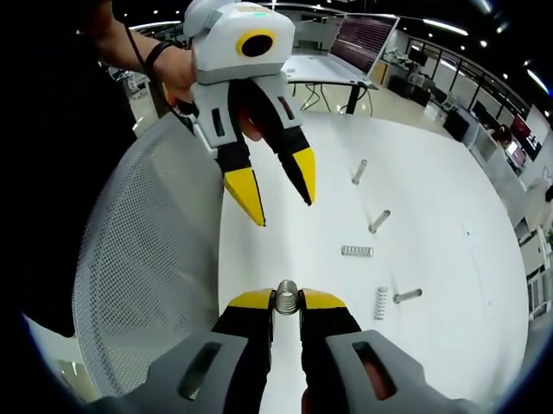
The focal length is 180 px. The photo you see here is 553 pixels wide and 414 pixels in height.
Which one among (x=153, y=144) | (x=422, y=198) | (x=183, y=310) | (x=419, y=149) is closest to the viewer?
(x=153, y=144)

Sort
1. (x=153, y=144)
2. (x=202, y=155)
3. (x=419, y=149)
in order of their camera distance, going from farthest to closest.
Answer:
(x=419, y=149) → (x=202, y=155) → (x=153, y=144)

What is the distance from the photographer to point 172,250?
0.234m

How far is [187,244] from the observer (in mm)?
257

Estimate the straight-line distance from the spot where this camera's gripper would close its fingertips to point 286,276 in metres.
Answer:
0.128

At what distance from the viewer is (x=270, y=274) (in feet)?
0.823

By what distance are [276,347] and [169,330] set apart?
157 millimetres

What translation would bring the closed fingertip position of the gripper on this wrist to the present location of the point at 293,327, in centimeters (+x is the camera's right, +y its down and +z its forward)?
(0.9, 9.4, 8.4)

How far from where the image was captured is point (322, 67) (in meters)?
0.436

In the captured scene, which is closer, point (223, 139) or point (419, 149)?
point (223, 139)

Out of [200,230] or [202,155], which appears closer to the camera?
[200,230]

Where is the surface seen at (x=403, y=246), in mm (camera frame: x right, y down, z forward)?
(218, 65, 280)

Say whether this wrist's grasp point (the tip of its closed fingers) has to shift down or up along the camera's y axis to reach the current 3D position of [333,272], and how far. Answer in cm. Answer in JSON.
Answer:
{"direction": "down", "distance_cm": 3.1}

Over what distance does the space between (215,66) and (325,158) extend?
333 mm

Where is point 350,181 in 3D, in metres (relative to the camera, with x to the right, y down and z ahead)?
(0.138, -0.061, 0.359)

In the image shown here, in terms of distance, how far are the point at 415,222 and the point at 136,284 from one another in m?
0.496

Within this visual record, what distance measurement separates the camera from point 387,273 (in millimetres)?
253

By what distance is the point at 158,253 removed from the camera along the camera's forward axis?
213 millimetres

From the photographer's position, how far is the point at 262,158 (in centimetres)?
38.5

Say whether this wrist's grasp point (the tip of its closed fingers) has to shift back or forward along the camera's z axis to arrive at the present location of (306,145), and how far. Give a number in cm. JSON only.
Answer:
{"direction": "forward", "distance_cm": 2.5}

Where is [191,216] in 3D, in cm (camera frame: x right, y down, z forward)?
(-15.0, 1.0, 27.0)

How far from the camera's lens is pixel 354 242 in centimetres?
28.3

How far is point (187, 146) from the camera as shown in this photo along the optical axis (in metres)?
0.271

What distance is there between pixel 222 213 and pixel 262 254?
103mm

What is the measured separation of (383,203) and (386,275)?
0.491 ft

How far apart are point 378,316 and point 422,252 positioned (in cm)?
16.0
